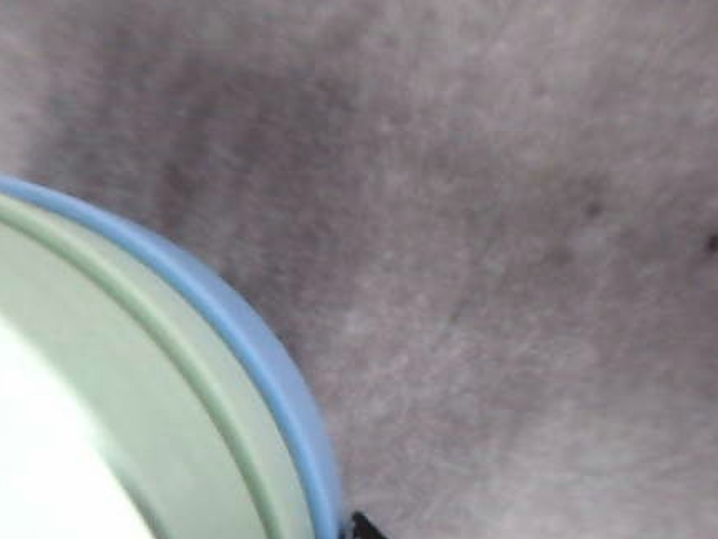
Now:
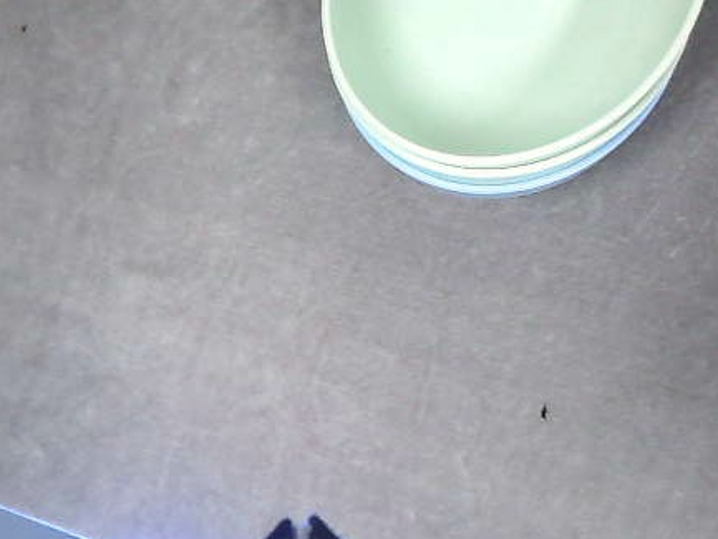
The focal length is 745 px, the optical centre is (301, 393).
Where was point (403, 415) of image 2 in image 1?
out of view
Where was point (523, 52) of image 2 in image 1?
out of view
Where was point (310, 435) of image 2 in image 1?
out of view
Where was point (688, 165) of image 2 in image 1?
out of view
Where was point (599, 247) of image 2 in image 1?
out of view
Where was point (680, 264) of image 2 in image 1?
out of view
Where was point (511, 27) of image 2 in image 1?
out of view
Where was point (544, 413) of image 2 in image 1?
out of view
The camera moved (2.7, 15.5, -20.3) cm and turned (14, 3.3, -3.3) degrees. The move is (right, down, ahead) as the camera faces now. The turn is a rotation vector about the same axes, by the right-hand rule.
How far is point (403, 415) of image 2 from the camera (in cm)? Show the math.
Same point in image 1: out of view, so can't triangulate
Depth ≈ 35.3 cm
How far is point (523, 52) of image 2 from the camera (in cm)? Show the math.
Same point in image 1: out of view, so can't triangulate
Depth ≈ 34.9 cm
